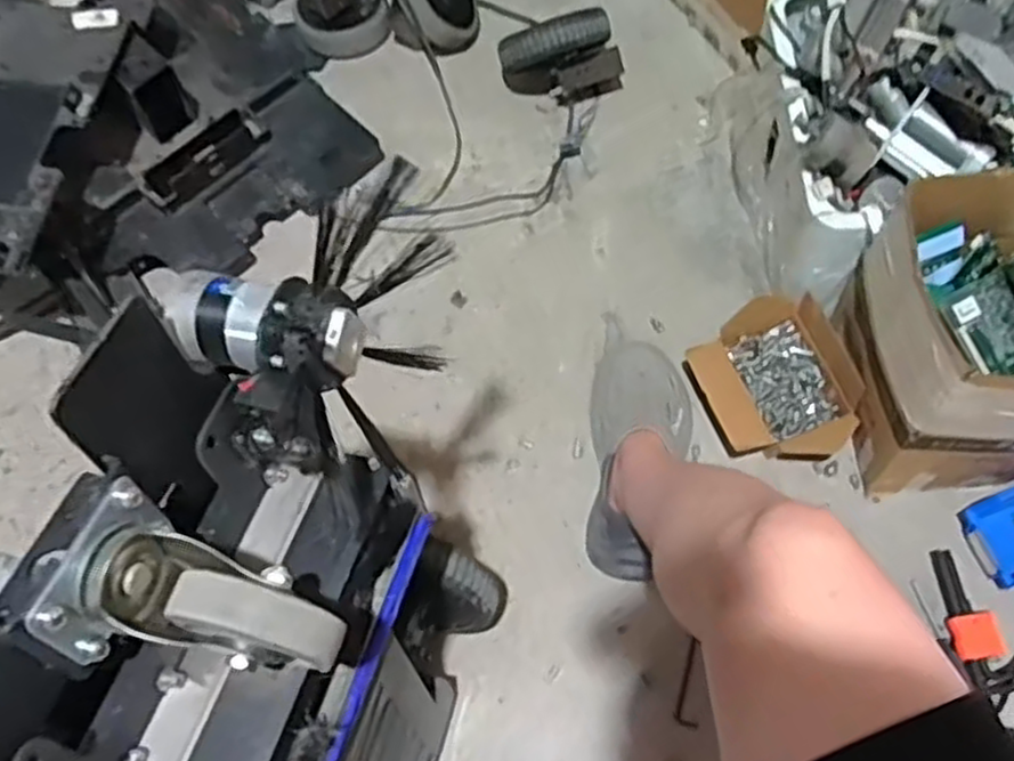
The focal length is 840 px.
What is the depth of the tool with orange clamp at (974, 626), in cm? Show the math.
Endpoints: (930, 551), (1004, 659)
True size ≈ 15.4 cm
Size in the image = √((1004 − 930)² + (659 − 551)²) = 131 px
Depth = focal length × true size / size in the image = 840 × 15.4 / 131 = 98.7 cm
